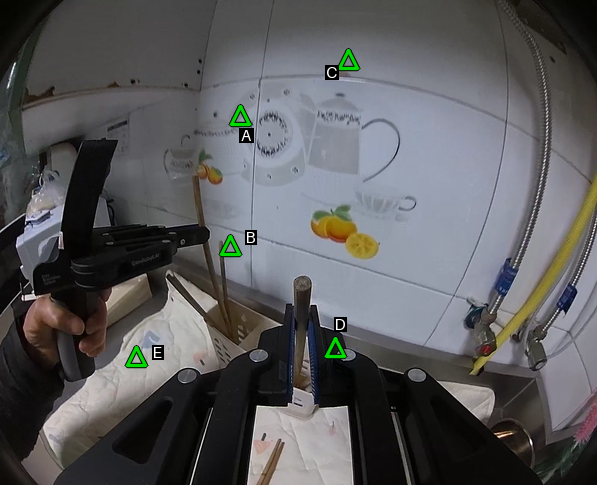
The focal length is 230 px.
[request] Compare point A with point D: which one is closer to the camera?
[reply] point D
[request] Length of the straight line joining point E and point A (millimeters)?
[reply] 480
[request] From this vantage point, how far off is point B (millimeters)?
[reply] 403
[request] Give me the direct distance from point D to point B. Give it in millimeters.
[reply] 348
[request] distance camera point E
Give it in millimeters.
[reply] 343
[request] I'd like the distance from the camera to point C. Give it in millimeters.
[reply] 201
